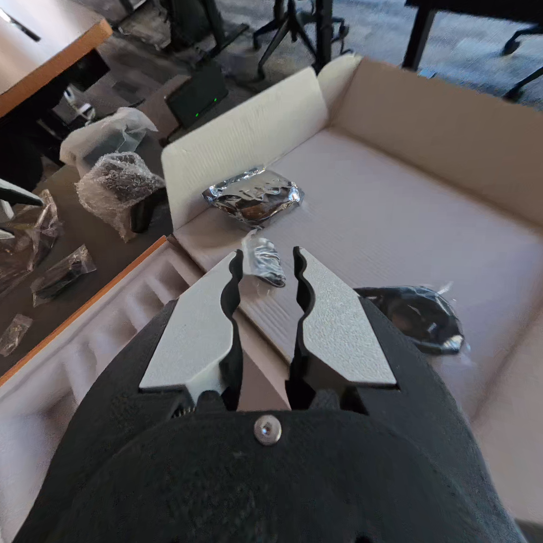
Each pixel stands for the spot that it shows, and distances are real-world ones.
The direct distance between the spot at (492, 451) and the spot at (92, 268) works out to 51.4 centimetres.
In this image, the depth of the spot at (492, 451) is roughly 13.9 centimetres.
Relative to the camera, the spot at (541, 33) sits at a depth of 110.2 centimetres.
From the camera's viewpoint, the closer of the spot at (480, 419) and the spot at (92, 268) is the spot at (480, 419).
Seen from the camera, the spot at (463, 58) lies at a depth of 130.5 centimetres.
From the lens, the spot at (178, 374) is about 6.6 centimetres away.
